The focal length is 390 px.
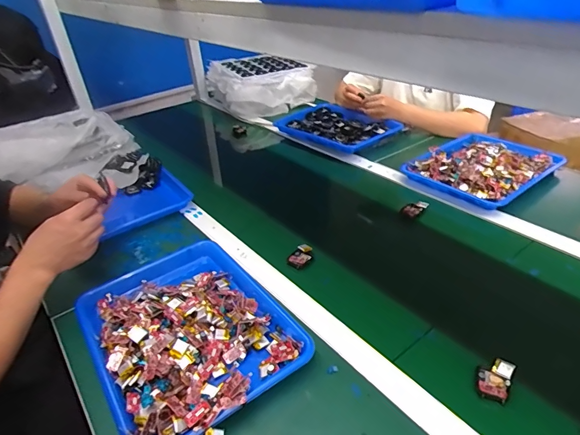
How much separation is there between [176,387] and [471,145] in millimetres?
864

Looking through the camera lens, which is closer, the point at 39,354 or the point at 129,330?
the point at 129,330

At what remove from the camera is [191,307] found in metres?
0.58

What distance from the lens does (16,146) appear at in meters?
0.94

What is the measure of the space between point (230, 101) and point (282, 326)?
912 mm

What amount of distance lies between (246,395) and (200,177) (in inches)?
44.48

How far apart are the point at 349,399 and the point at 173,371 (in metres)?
0.22

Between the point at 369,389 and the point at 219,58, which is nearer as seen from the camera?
the point at 369,389

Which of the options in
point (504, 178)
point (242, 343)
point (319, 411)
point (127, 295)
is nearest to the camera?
point (319, 411)

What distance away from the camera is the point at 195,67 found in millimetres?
1399

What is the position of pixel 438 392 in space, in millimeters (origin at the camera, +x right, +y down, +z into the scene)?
(185, 218, 490)

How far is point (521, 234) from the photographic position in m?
0.71

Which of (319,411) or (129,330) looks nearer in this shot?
(319,411)

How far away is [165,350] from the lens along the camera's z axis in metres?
0.52

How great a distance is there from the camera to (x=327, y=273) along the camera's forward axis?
0.67 m

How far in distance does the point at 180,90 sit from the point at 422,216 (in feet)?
5.46

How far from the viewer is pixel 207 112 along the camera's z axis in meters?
1.60

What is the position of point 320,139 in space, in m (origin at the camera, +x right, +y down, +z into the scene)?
(0.083, -0.214, 1.080)

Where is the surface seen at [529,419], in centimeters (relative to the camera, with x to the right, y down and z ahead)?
(26.9, 22.7, 44.4)

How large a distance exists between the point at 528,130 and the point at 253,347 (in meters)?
2.15

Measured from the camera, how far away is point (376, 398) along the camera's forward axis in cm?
48.7

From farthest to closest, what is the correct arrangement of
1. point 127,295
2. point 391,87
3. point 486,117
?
point 391,87 → point 486,117 → point 127,295

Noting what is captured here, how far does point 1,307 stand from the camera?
544mm
